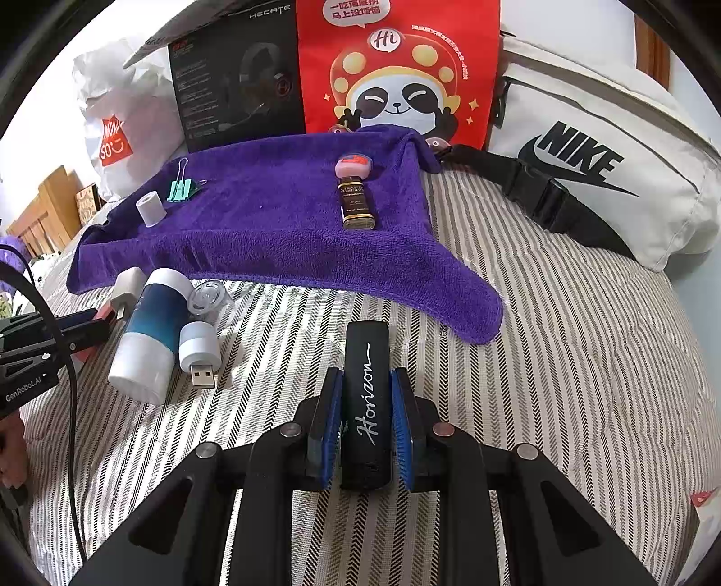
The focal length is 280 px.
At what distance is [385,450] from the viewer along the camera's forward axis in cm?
9.8

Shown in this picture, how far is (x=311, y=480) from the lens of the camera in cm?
6.5

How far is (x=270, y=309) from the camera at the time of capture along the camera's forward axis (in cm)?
15.6

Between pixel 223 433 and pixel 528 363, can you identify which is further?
pixel 528 363

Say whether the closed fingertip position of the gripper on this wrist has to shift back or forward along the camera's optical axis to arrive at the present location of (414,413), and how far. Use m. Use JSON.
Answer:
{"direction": "back", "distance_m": 0.044}

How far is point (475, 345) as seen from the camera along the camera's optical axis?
13.7 centimetres

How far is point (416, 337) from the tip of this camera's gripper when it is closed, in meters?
0.035

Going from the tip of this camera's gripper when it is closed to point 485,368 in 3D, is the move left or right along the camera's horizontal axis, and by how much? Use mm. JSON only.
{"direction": "right", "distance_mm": 59}

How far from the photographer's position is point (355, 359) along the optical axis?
0.122 meters

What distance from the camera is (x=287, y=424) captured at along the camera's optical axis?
0.260 ft

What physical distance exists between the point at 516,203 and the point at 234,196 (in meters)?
0.290

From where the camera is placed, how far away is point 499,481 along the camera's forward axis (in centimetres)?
6.2

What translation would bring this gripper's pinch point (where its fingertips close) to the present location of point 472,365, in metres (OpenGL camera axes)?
(0.052, 0.007, -0.001)

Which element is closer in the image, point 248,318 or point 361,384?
point 361,384

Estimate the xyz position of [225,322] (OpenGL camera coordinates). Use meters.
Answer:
(-0.085, -0.010, -0.151)

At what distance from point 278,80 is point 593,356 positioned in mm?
426

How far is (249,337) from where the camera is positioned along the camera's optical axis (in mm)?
144

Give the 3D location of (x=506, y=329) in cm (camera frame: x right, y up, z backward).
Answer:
(8.0, -1.3, -14.4)

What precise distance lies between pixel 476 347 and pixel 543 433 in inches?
2.30

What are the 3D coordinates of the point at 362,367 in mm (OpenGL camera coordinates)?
(-2, -27, -119)

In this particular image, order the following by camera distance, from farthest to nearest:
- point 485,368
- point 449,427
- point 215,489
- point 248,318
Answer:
point 248,318 → point 485,368 → point 449,427 → point 215,489

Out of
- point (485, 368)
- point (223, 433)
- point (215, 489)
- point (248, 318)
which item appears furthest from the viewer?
point (248, 318)

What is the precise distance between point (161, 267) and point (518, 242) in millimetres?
280

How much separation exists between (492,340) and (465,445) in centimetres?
8.3

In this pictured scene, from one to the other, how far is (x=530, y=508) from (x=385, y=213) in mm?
205

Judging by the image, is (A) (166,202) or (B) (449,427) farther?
(A) (166,202)

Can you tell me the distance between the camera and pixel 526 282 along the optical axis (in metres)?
0.168
